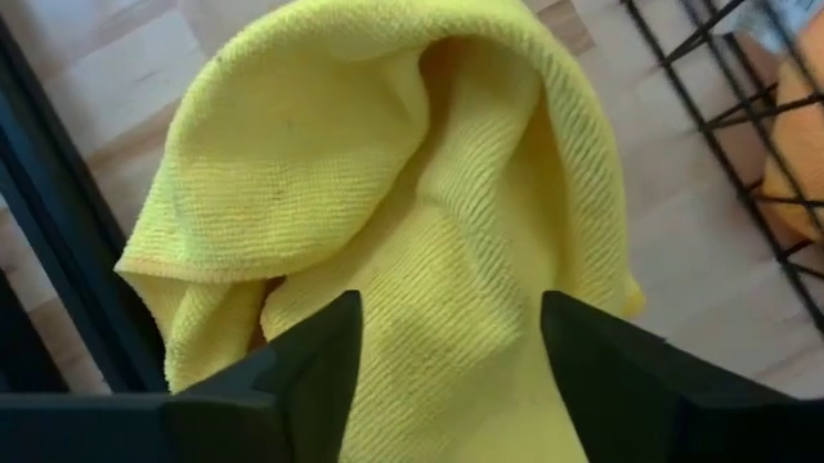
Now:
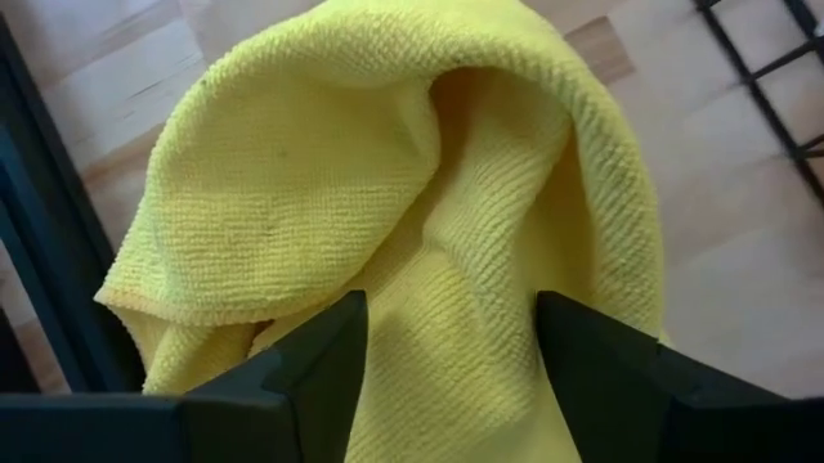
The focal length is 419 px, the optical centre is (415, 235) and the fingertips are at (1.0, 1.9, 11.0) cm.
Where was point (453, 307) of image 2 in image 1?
[448, 251]
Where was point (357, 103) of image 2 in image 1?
[352, 77]
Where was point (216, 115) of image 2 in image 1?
[231, 88]
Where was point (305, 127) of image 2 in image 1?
[307, 100]
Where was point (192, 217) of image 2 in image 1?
[209, 185]
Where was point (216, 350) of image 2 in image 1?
[235, 309]
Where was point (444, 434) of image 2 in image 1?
[444, 358]
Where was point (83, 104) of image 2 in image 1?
[83, 95]
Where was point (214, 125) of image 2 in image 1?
[228, 98]
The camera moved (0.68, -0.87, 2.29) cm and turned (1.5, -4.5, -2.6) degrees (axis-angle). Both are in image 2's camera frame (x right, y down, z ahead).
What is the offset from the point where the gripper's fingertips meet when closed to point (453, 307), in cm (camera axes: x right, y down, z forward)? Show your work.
Match in image 1: (448, 251)
Lens distortion: small
Without the rotation = (448, 251) rotated by (-1.5, 4.5, 2.6) degrees = (480, 264)
Disparity in y = 264 − 307 = -43 px
Pixels from centre = 264 − 235 = 29 px
Depth = (focal length × move down − pixels from centre × move ahead) / disparity = (419 × (-0.87) − 29 × 2.29) / (-43) = (-364.53 − 66.41) / (-43) = -430.94 / (-43) = 10.0 cm
Right of the camera = (x − centre x) × depth / focal length = (453 − 415) × 10.0 / 419 = 0.9 cm
Down from the camera = (y − centre y) × depth / focal length = (307 − 235) × 10.0 / 419 = 1.7 cm
From the fingertips = (right, down, depth) − fingertips = (0.9, 1.7, 10.0) − (1.0, 1.9, 11.0) = (-0.1, -0.2, -1.0) cm
Between the fingers? yes
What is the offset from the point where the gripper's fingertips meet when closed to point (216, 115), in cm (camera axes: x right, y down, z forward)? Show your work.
Match in image 1: (231, 88)
Lens distortion: small
Without the rotation = (231, 88) rotated by (-1.5, 4.5, 2.6) degrees = (277, 97)
Disparity in x = 277 − 216 = 61 px
Pixels from centre = 277 − 415 = -138 px
Depth = (focal length × move right − pixels from centre × move ahead) / disparity = (419 × 0.68 − (-138) × 2.29) / 61 = (284.92 − (-316.02)) / 61 = 600.94 / 61 = 9.9 cm
Right of the camera = (x − centre x) × depth / focal length = (216 − 415) × 9.9 / 419 = -4.7 cm
Down from the camera = (y − centre y) × depth / focal length = (115 − 235) × 9.9 / 419 = -2.8 cm
From the fingertips = (right, down, depth) − fingertips = (-4.7, -2.8, 9.9) − (1.0, 1.9, 11.0) = (-5.7, -4.7, -1.1) cm
Between the fingers? no
